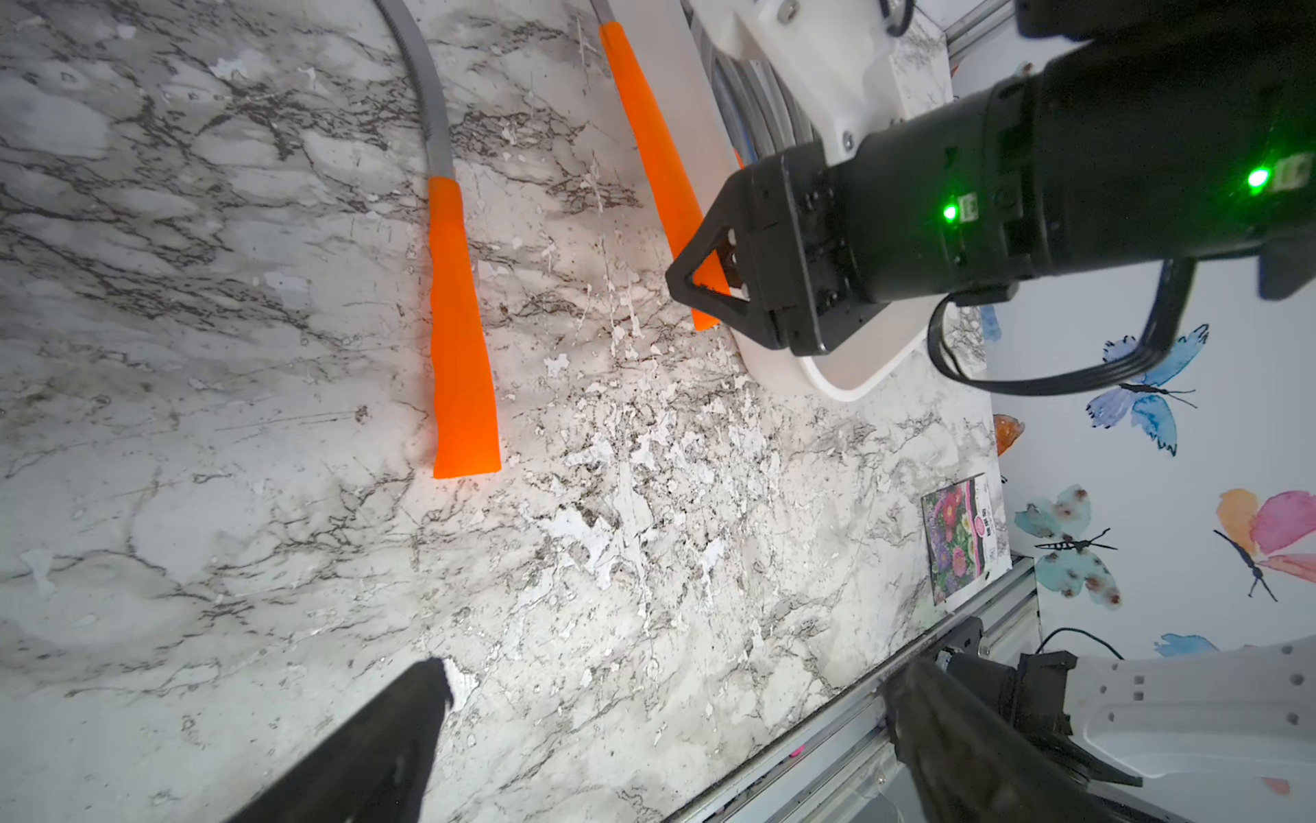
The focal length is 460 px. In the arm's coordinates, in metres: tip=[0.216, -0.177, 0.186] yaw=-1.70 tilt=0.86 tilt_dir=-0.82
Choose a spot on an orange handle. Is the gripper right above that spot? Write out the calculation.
Orange handle: at (463, 378)
Spot straight below the gripper: (460, 570)
Error right in the image ≈ -0.008 m
Error up in the image ≈ 0.089 m
Image right, in the arm's axes = (cos(yaw), sin(yaw)) = (cos(-1.70), sin(-1.70)) = (-0.129, -0.992)
Image up, in the arm's axes = (-sin(yaw), cos(yaw)) = (0.992, -0.129)
Move = error right × image right + error up × image up = -0.008 × (-0.129, -0.992) + 0.089 × (0.992, -0.129) = (0.089, -0.004) m
Target = tip + move = (0.216, -0.177) + (0.089, -0.004) = (0.305, -0.181) m
Distance to move = √(0.089² + (-0.004)²) = 0.089 m
Lined up (within 0.02 m)? 0.089 ≥ 0.02, so no
